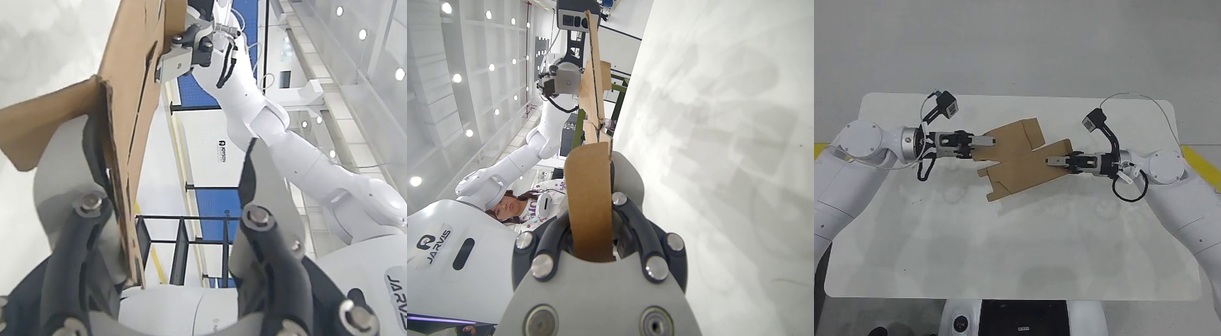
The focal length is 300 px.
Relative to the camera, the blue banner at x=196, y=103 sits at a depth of 3.50 m.
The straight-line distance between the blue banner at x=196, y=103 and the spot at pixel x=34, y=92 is 3.26 m.
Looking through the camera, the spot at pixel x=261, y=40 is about 2.96 m away.
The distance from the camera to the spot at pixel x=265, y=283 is 0.08 m.
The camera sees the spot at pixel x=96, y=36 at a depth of 0.47 m.
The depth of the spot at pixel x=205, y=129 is 3.78 m.
